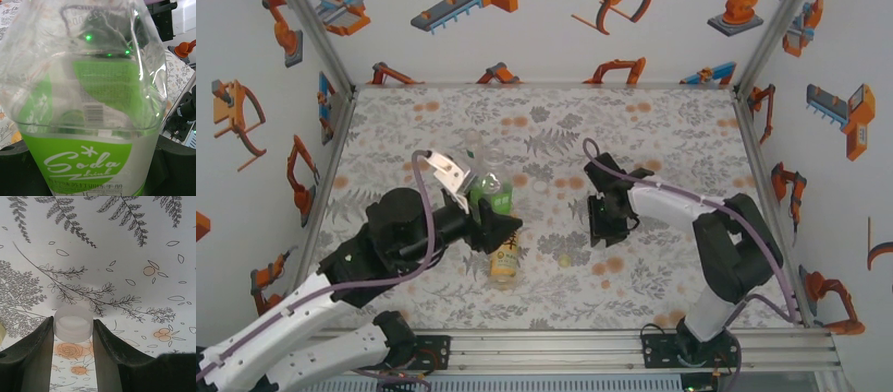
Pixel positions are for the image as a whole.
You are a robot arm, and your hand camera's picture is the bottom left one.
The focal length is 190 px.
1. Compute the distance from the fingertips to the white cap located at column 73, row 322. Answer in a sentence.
The fingertips are 0.5in from the white cap located at column 73, row 322.
